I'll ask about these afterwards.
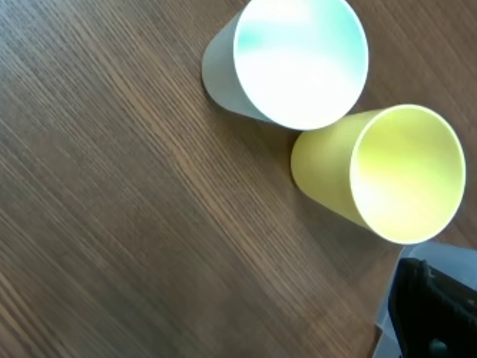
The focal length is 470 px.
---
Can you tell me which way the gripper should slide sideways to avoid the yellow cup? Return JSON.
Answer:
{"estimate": "left"}
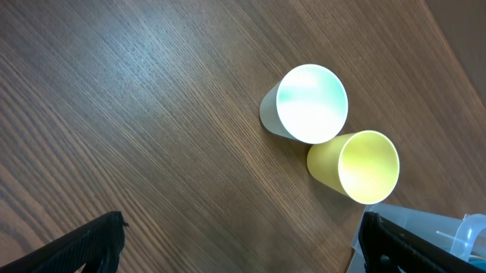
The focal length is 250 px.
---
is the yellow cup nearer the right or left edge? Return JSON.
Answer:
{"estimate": "right"}
